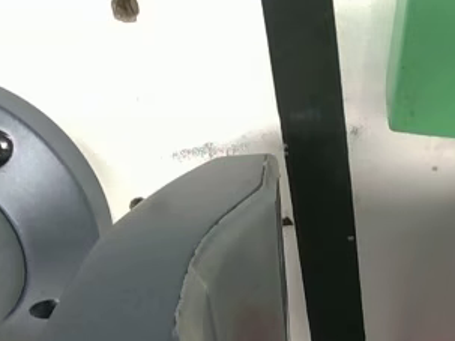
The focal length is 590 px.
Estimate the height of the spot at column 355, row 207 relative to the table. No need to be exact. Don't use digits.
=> zero millimetres
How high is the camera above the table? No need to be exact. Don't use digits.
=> one hundred seventy-four millimetres
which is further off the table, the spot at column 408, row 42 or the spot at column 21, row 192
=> the spot at column 408, row 42
